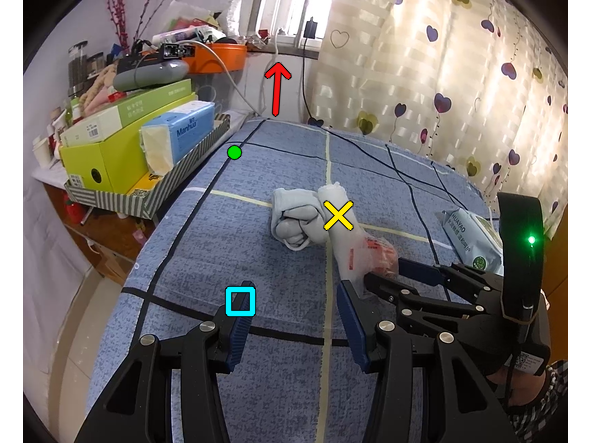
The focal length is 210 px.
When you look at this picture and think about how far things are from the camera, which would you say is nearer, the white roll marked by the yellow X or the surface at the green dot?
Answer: The white roll marked by the yellow X.
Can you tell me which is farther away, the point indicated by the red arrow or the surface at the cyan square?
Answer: the point indicated by the red arrow
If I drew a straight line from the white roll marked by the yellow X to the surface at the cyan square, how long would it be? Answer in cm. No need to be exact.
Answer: 14 cm
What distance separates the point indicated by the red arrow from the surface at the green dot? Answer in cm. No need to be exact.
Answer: They're about 37 cm apart.
